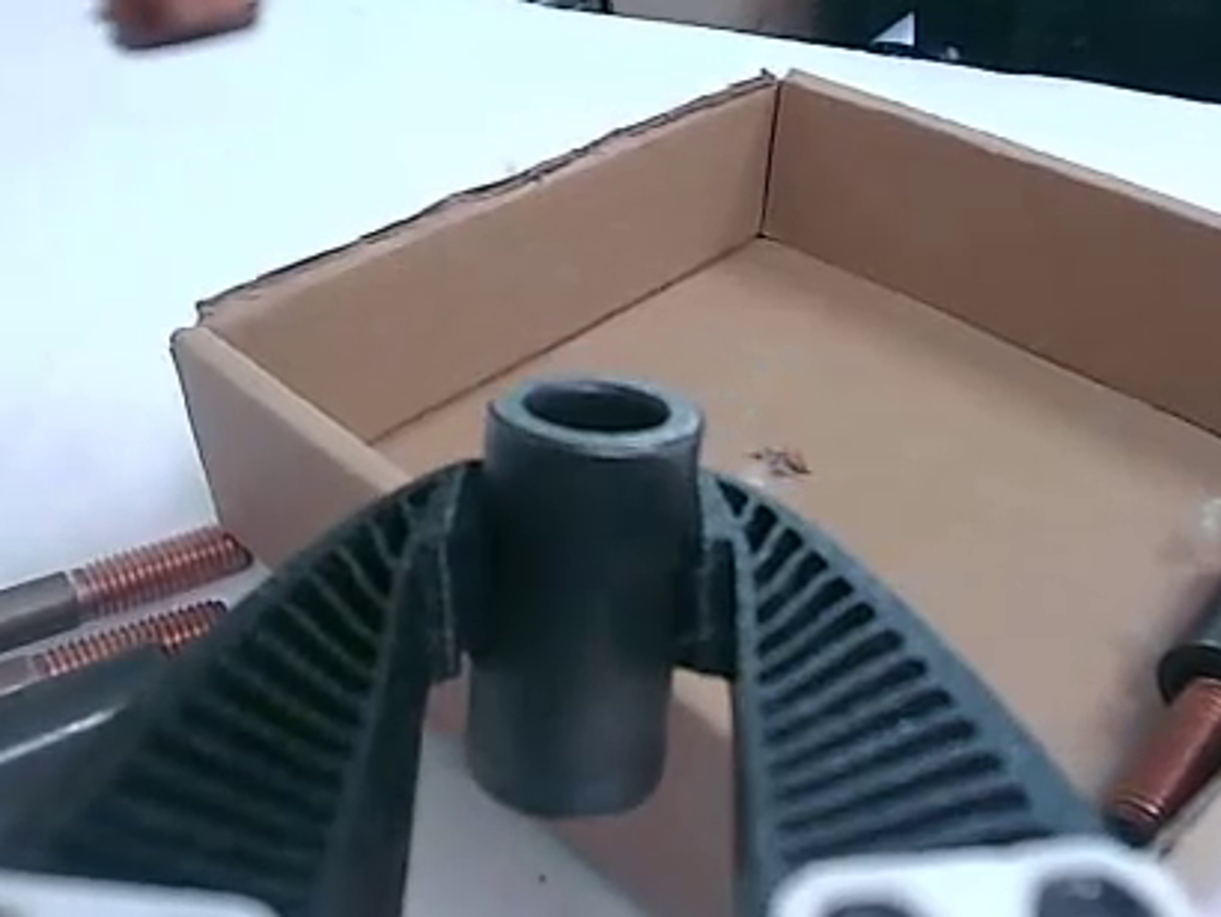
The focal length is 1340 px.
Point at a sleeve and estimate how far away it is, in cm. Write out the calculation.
Location: (588, 635)
Opposite edges: (579, 379), (579, 817)
Span in pixels = 817 - 379 = 438 px
Actual span ≈ 3.9 cm
Depth = focal length × actual span / span in pixels = 1340 × 3.9 / 438 = 11.9 cm
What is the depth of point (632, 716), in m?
0.120
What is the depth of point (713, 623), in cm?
11.3
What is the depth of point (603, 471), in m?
0.111
